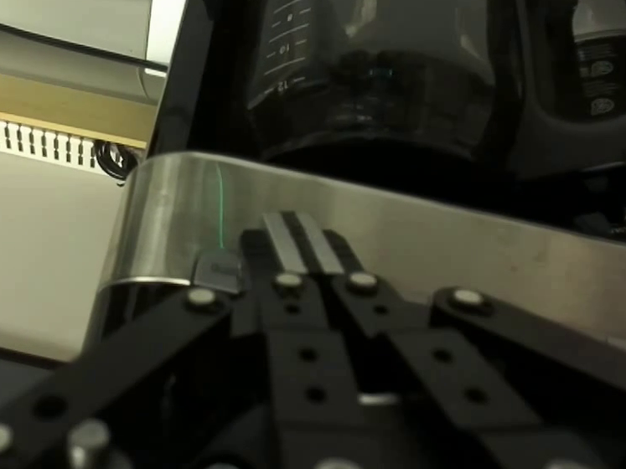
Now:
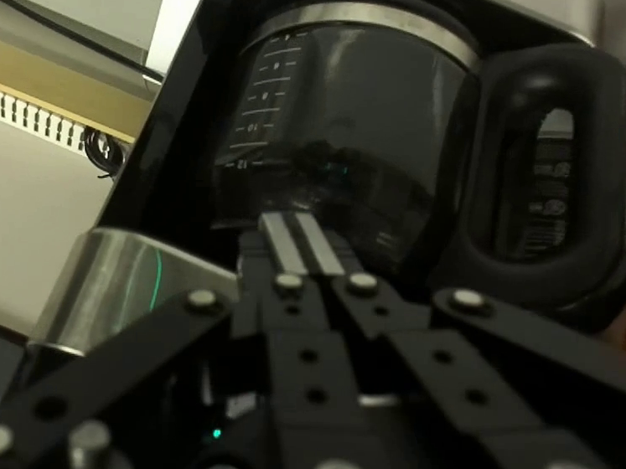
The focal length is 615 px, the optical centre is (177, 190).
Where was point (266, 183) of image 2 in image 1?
[306, 106]
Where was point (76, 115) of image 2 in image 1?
[83, 130]
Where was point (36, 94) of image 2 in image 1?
[39, 116]
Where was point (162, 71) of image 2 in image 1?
[166, 60]
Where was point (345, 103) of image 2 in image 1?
[375, 7]
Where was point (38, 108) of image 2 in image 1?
[44, 130]
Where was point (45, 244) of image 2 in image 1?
[74, 266]
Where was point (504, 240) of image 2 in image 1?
[580, 108]
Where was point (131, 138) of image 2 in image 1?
[143, 142]
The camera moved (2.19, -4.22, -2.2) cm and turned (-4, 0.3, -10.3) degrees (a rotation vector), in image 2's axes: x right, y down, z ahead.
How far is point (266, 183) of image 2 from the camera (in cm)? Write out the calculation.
Match in image 1: (306, 106)
Lens distortion: small
Without the rotation = (306, 106) rotated by (4, -0.3, 10.3) degrees = (321, 87)
Parallax in y = 87 − 183 = -96 px
Pixels from centre = 87 − 190 = -103 px
Depth = (focal length × move down − pixels from centre × move ahead) / parallax = (615 × (-4.22) − (-103) × (-2.2)) / (-96) = (-2595.3 − 226.6) / (-96) = -2821.9 / (-96) = 29.4 cm
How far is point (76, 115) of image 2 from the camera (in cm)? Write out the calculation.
Match in image 1: (83, 130)
Lens distortion: small
Without the rotation = (83, 130) rotated by (4, -0.3, 10.3) degrees = (95, 70)
Parallax in y = 70 − 115 = -45 px
Pixels from centre = 70 − 190 = -120 px
Depth = (focal length × move down − pixels from centre × move ahead) / parallax = (615 × (-4.22) − (-120) × (-2.2)) / (-45) = (-2595.3 − 264) / (-45) = -2859.3 / (-45) = 63.5 cm
